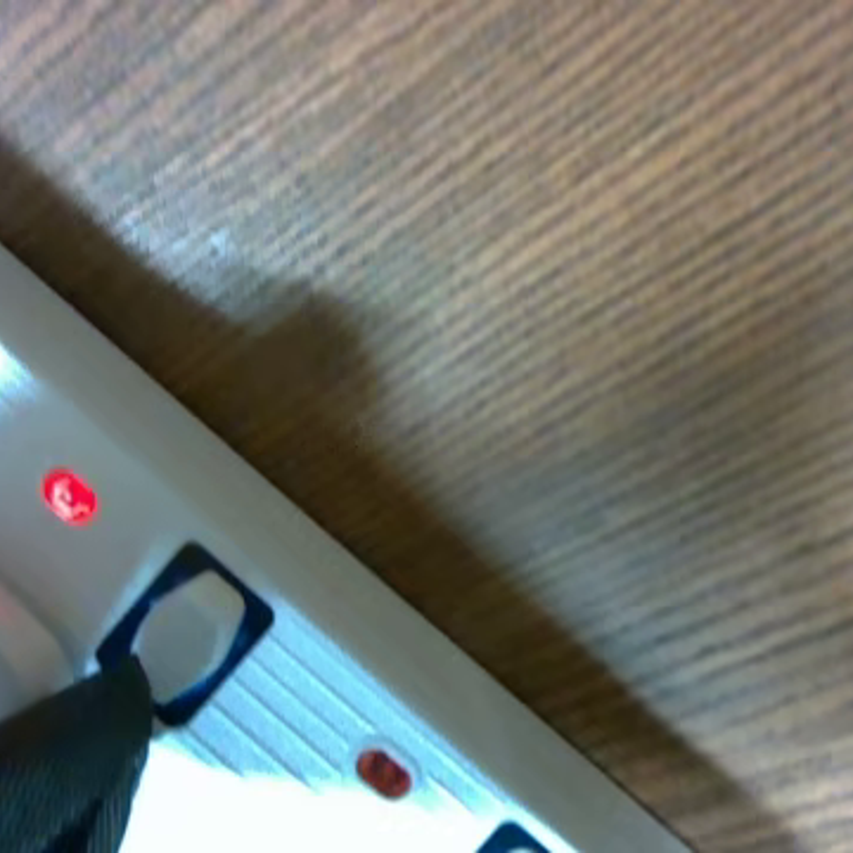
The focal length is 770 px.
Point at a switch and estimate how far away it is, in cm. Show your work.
Location: (193, 619)
Edges: (161, 598), (214, 668)
Size in the image = sqrt((214 - 161)^2 + (668 - 598)^2) = 88 px
True size ≈ 1.1 cm
Distance = focal length * true size / size in the image = 770 * 1.1 / 88 = 9.6 cm
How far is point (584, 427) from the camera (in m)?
0.101
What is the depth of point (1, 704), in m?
0.082
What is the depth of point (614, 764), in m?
0.113
